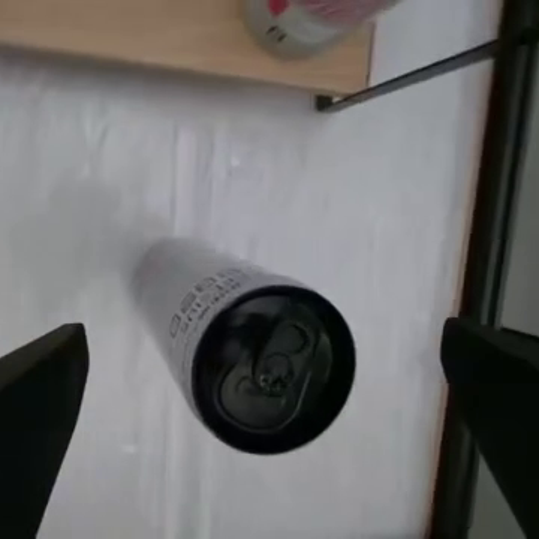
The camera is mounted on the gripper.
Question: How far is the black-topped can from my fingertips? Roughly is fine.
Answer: 35 millimetres

